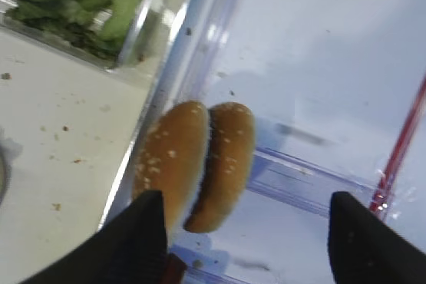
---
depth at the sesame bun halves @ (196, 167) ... 8 inches
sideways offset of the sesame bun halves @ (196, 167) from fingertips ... left 1 inch
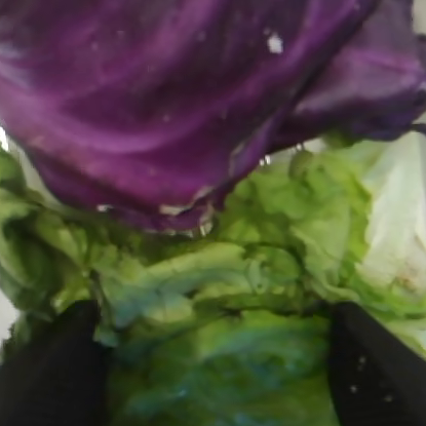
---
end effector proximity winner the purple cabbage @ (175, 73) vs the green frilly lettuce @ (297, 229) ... the green frilly lettuce
